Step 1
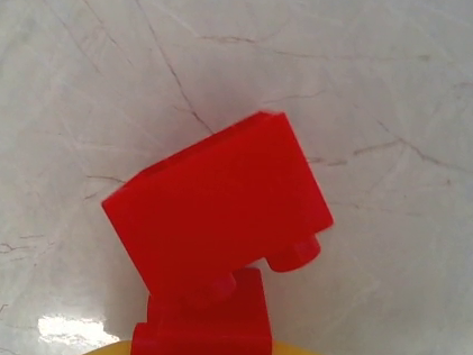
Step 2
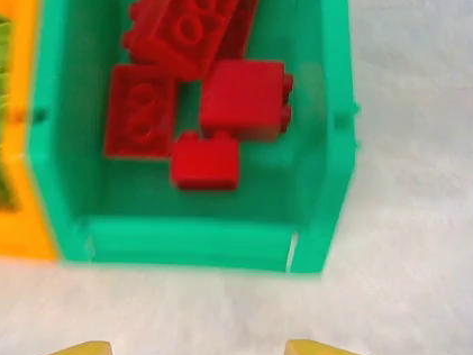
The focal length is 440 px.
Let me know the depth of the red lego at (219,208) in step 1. 6.8 centimeters
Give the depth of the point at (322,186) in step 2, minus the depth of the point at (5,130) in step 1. 7.3 centimeters
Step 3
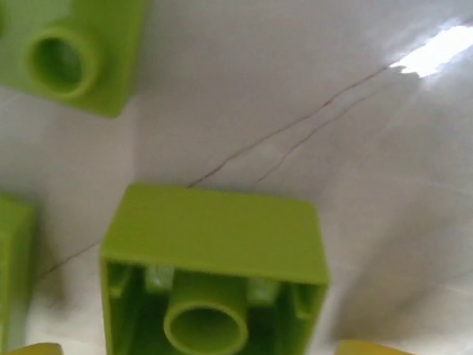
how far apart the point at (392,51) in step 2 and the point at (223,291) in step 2 15.9 centimeters
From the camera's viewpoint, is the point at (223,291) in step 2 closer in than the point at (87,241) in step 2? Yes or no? no
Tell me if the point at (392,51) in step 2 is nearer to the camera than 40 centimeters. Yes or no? yes
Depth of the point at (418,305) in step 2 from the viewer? 22.7 centimeters
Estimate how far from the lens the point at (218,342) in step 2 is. 22.3 centimeters
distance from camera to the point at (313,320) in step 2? 22.6 centimeters
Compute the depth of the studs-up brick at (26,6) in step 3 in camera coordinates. 5.6 centimeters
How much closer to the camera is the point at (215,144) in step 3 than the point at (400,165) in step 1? 2.4 centimeters
